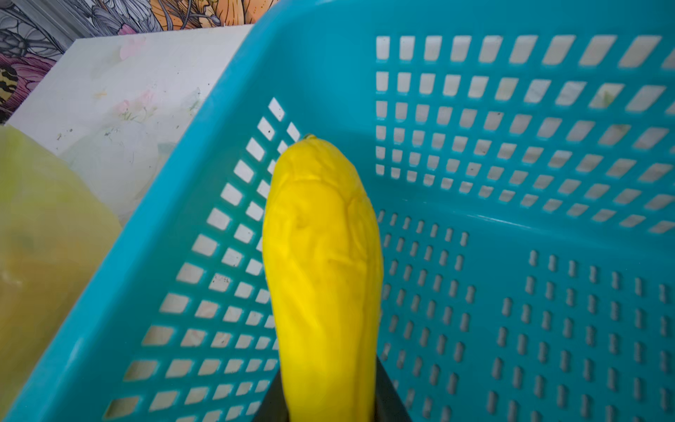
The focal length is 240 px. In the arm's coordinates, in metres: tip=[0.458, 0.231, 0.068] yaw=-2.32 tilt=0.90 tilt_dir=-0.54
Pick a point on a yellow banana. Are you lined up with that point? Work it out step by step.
Yellow banana: at (321, 255)
Where the gripper would land if lowered straight down: (328, 358)
Gap right in the picture ≈ 0.008 m (as if seen from straight overhead; perspective puts the point's pixel left of the landing spot)
Gap up in the picture ≈ 0.028 m
Picture right, in the arm's axes = (cos(yaw), sin(yaw)) = (cos(-2.32), sin(-2.32)) = (-0.681, -0.732)
Picture up, in the arm's axes = (-sin(yaw), cos(yaw)) = (0.732, -0.681)
Move = gap right × picture right + gap up × picture up = 0.008 × (-0.681, -0.732) + 0.028 × (0.732, -0.681) = (0.015, -0.025) m
Target = tip + move = (0.458, 0.231) + (0.015, -0.025) = (0.473, 0.206) m
Length of the move = √(0.015² + (-0.025)²) = 0.029 m
Lined up (within 0.02 m)? 0.029 ≥ 0.02, so no
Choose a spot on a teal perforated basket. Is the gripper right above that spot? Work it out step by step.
Teal perforated basket: at (329, 55)
Where the gripper would land if lowered straight down: (328, 358)
Gap right in the picture ≈ 0.010 m
Gap up in the picture ≈ 0.120 m
Picture right, in the arm's axes = (cos(yaw), sin(yaw)) = (cos(-2.32), sin(-2.32)) = (-0.681, -0.732)
Picture up, in the arm's axes = (-sin(yaw), cos(yaw)) = (0.732, -0.681)
Move = gap right × picture right + gap up × picture up = 0.010 × (-0.681, -0.732) + 0.120 × (0.732, -0.681) = (0.081, -0.089) m
Target = tip + move = (0.458, 0.231) + (0.081, -0.089) = (0.539, 0.142) m
Length of the move = √(0.081² + (-0.089)²) = 0.120 m
Lined up (within 0.02 m)? 0.120 ≥ 0.02, so no
